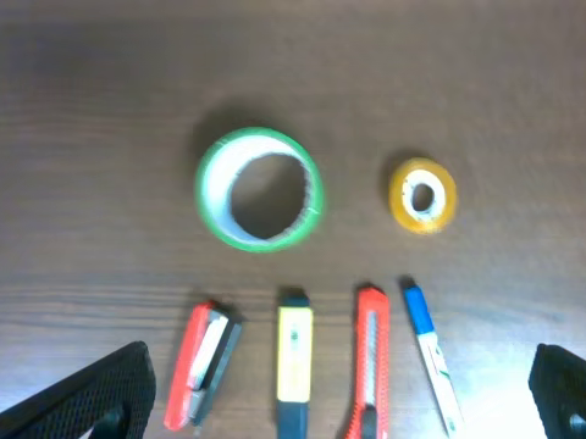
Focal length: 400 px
true width of the green-rimmed tape roll at pixel column 249, row 144 (millimeters) = 92
width of the yellow tape roll at pixel column 420, row 171 in scene (millimeters) = 54
